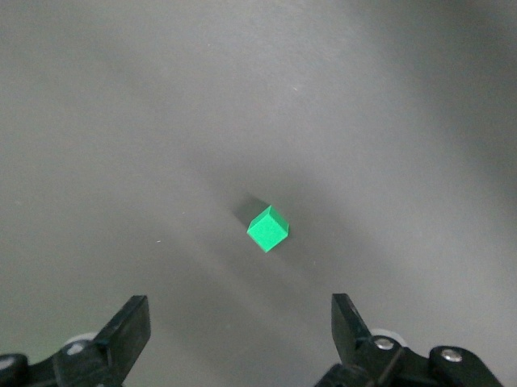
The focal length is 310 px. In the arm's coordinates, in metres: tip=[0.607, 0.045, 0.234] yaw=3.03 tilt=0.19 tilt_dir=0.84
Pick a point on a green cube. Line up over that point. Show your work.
Green cube: at (268, 229)
Spot straight below the gripper: (274, 200)
Offset right in the picture ≈ -0.005 m
Offset up in the picture ≈ -0.026 m
Picture right, in the arm's axes = (cos(yaw), sin(yaw)) = (cos(3.03), sin(3.03)) = (-0.994, 0.111)
Picture up, in the arm's axes = (-sin(yaw), cos(yaw)) = (-0.111, -0.994)
Move = offset right × picture right + offset up × picture up = -0.005 × (-0.994, 0.111) + (-0.026) × (-0.111, -0.994) = (0.008, 0.025) m
Goal = tip + move = (0.607, 0.045) + (0.008, 0.025) = (0.615, 0.070) m
Length of the move = √(0.008² + 0.025²) = 0.026 m
Lined up before the move (within 0.02 m)? 0.026 ≥ 0.02, so no
